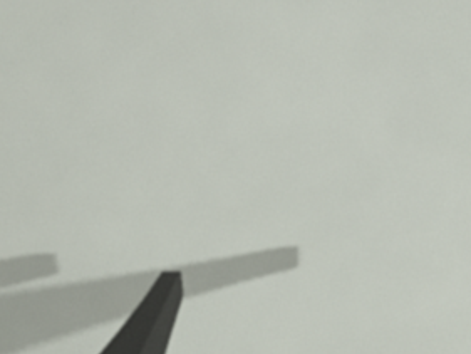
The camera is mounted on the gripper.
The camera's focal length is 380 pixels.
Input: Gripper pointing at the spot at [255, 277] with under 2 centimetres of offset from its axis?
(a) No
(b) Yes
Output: a
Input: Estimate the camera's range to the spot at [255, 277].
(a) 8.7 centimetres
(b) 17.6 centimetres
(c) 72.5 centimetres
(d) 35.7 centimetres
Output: b
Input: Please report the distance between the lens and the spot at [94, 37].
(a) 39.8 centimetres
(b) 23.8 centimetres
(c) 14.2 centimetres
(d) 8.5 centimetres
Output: c
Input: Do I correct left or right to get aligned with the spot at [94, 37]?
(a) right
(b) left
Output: b
